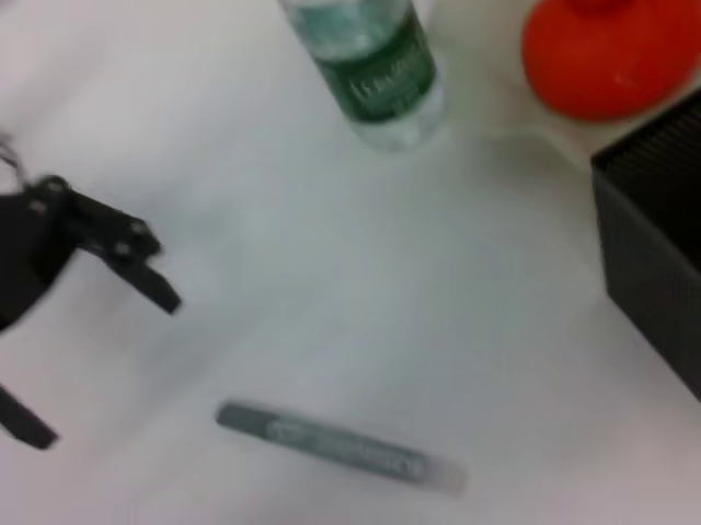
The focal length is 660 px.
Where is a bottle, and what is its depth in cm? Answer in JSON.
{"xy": [378, 67], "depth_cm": 33.3}
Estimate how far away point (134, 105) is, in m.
0.513
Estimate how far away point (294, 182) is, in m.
0.413
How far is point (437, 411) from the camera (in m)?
0.309
